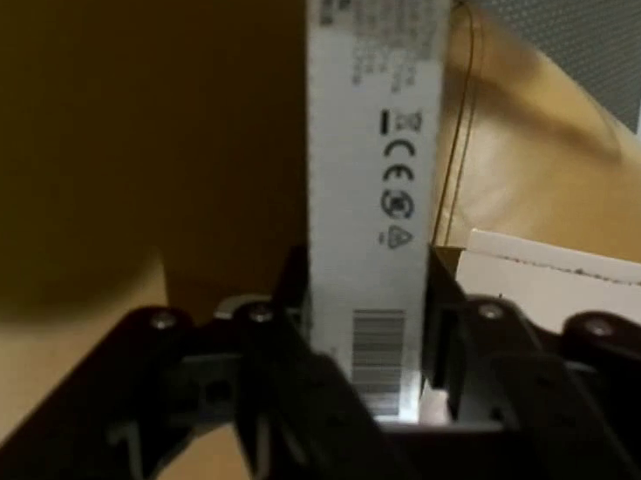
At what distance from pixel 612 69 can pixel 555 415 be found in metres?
1.77

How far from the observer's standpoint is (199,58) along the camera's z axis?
0.24 metres

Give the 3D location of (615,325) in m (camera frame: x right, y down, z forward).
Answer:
(0.055, 0.016, 0.129)

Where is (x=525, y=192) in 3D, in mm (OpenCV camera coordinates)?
(135, -32, 445)

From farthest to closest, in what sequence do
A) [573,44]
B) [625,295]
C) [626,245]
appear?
[573,44]
[626,245]
[625,295]

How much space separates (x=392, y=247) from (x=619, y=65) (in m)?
1.77

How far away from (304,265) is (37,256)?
9.6 cm

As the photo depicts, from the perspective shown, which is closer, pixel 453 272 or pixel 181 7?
pixel 181 7

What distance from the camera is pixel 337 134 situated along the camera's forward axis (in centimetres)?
12.3

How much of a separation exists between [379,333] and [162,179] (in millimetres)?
118

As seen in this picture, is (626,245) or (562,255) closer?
(562,255)

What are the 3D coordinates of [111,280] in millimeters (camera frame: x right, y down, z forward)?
(-73, 14, 216)

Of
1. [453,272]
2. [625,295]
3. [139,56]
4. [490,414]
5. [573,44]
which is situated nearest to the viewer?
[490,414]

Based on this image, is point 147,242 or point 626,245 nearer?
point 147,242

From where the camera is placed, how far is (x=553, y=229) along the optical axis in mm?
469

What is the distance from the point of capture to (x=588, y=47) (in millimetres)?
1574

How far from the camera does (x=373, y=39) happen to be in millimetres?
116

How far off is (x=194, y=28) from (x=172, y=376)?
0.16 metres

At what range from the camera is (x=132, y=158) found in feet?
0.72

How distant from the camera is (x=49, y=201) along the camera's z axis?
198 millimetres

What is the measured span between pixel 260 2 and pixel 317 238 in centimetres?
15.8

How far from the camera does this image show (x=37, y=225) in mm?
195

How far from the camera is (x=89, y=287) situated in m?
0.21
